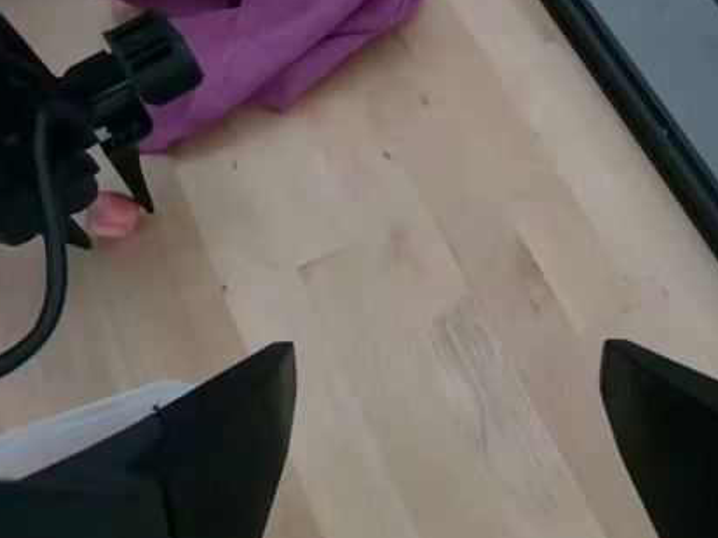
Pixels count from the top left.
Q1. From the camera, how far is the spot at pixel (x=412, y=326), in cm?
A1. 34.6 cm.

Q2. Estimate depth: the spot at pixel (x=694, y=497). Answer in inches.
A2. 3.0 in.

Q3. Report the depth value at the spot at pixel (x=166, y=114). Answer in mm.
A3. 383 mm.

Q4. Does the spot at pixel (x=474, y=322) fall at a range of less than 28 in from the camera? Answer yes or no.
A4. Yes.

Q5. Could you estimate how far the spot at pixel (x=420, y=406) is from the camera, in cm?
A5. 33.0 cm.

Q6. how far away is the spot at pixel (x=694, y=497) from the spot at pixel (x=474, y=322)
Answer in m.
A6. 0.272 m.

